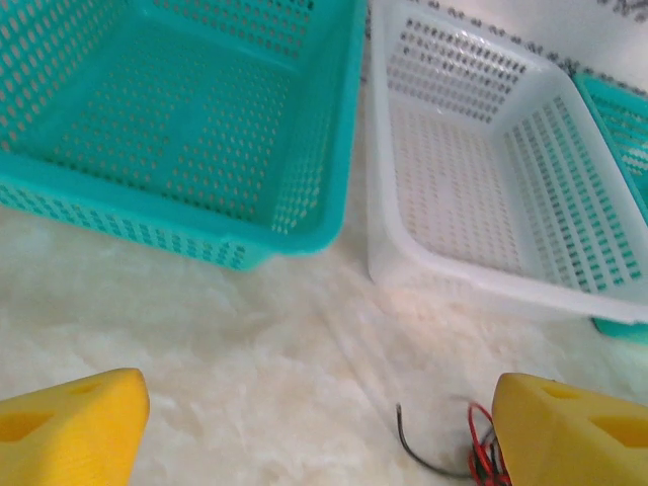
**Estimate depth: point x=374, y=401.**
299 millimetres.

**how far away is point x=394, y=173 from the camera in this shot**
275 millimetres.

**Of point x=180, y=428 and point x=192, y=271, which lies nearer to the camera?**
Point x=180, y=428.

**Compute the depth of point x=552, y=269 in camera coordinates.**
408 millimetres.

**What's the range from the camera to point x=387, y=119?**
306 millimetres.

